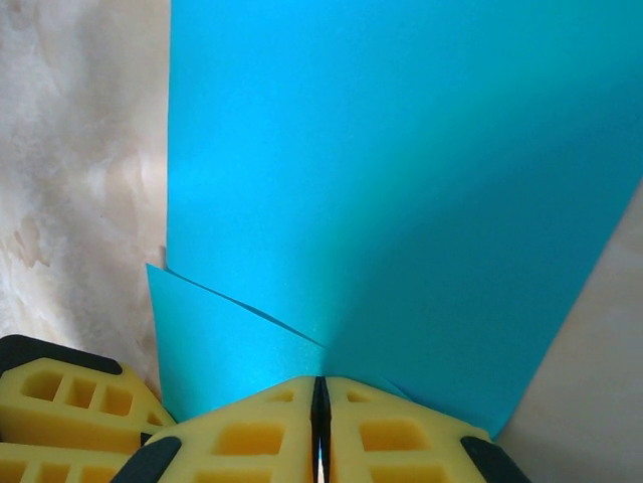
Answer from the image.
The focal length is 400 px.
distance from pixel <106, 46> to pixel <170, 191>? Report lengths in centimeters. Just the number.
5
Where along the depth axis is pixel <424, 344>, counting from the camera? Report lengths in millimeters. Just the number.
76
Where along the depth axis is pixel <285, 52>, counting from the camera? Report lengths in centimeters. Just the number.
8
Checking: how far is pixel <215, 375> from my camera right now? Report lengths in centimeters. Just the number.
12
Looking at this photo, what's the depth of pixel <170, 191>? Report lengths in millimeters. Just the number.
117
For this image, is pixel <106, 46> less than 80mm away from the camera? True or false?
false
